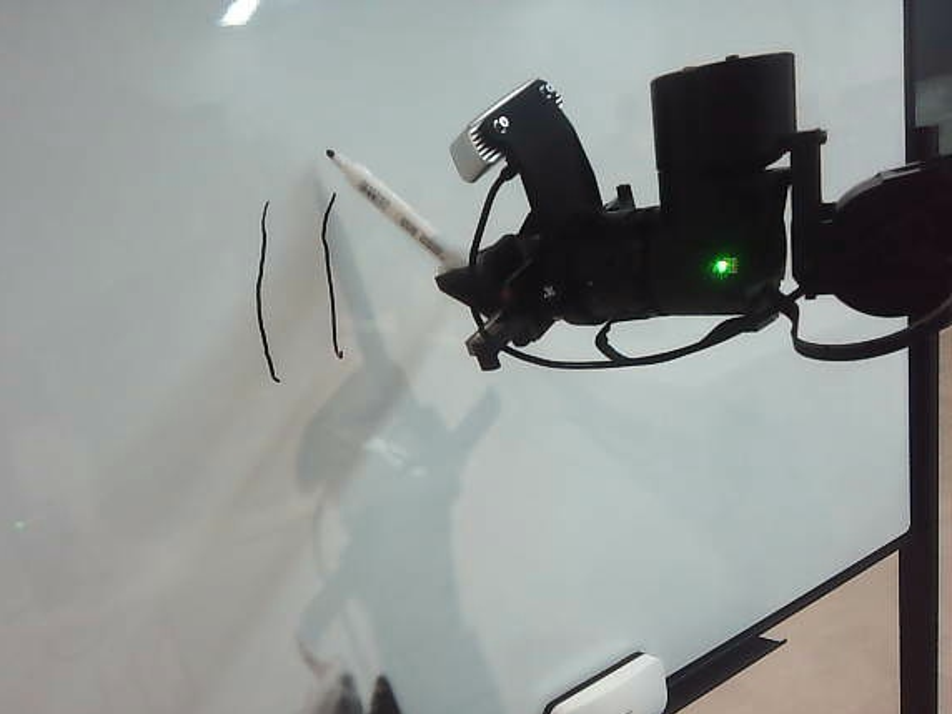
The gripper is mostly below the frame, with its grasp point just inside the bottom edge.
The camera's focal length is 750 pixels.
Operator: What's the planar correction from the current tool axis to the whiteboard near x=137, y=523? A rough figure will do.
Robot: left: 187 millimeters, down: 229 millimeters
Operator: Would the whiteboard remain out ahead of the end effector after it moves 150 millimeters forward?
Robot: yes
